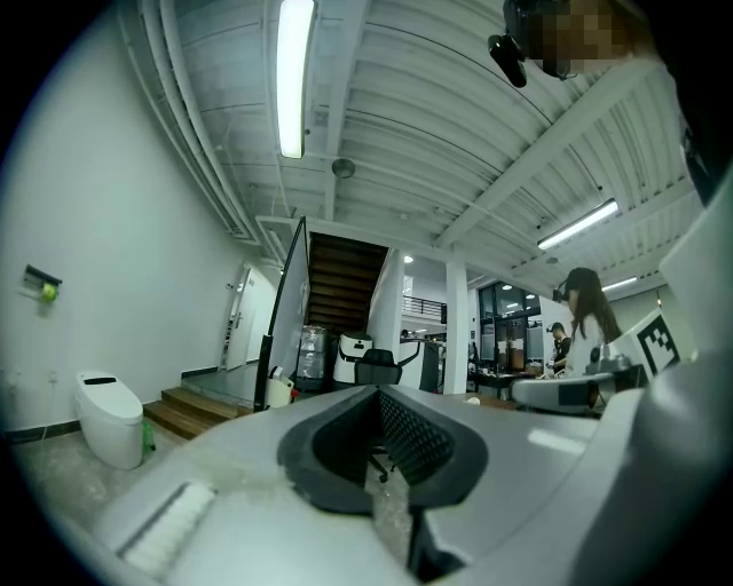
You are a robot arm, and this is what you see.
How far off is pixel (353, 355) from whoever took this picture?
2.655 meters
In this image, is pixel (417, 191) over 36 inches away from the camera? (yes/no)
yes
